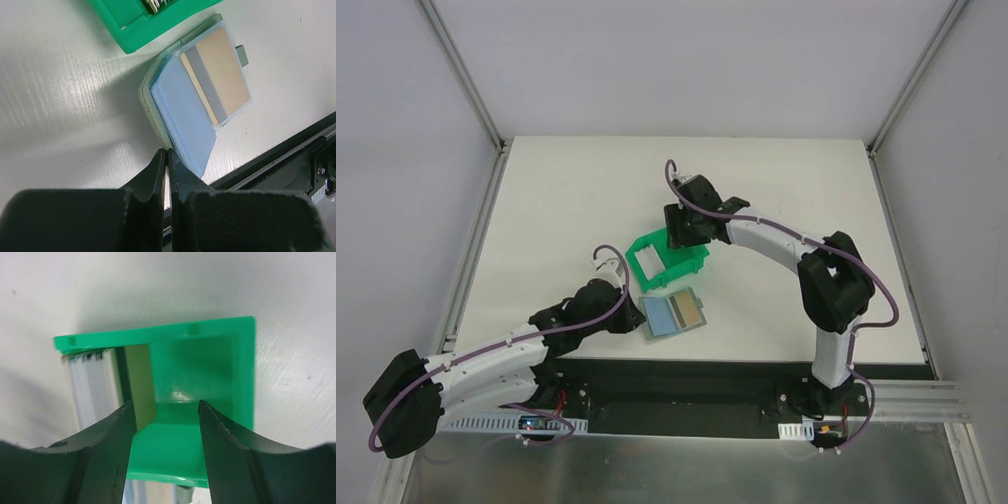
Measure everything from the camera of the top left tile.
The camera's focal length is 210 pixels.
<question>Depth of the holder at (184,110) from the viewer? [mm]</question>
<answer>about 162 millimeters</answer>
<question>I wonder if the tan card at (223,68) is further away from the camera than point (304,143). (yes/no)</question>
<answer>no</answer>
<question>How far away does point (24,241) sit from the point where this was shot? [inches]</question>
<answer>about 1.1 inches</answer>
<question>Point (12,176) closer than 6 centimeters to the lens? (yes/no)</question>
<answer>no</answer>
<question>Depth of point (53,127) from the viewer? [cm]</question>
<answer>about 14.5 centimeters</answer>
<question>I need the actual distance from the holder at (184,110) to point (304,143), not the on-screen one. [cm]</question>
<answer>about 28.9 centimeters</answer>
